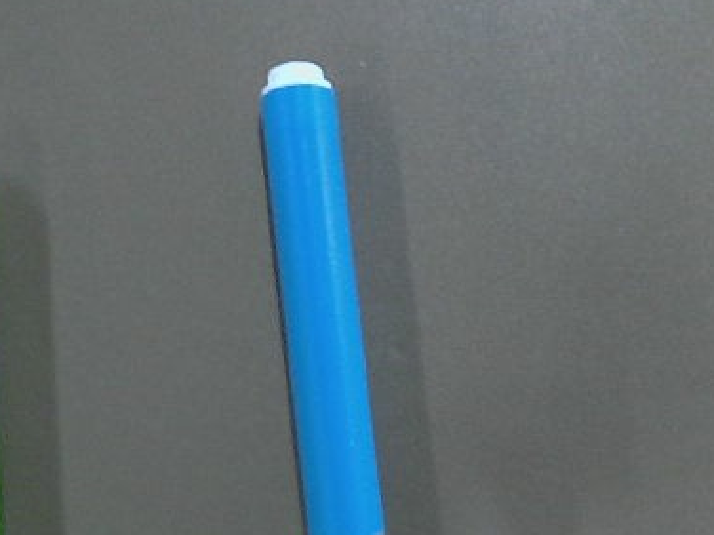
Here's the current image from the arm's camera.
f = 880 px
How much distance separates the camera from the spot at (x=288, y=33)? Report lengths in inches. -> 7.6 inches.
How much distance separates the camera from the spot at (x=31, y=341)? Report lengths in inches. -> 7.4 inches.
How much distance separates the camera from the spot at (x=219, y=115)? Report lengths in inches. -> 7.6 inches.
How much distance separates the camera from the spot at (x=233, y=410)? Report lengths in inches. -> 7.4 inches.
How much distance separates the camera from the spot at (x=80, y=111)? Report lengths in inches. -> 7.6 inches.
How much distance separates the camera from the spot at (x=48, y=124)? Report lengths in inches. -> 7.6 inches.
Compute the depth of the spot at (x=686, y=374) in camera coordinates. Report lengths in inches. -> 7.3 inches.
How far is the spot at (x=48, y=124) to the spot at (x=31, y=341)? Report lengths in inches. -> 1.9 inches.
